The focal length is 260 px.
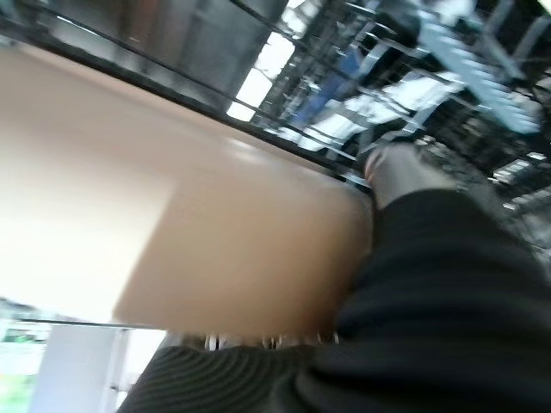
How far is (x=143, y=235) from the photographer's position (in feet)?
0.233

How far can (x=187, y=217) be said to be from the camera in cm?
7.4

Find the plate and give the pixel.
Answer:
[214, 232]

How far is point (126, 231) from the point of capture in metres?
0.070

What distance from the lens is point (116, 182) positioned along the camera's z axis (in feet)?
0.228

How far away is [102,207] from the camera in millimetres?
69
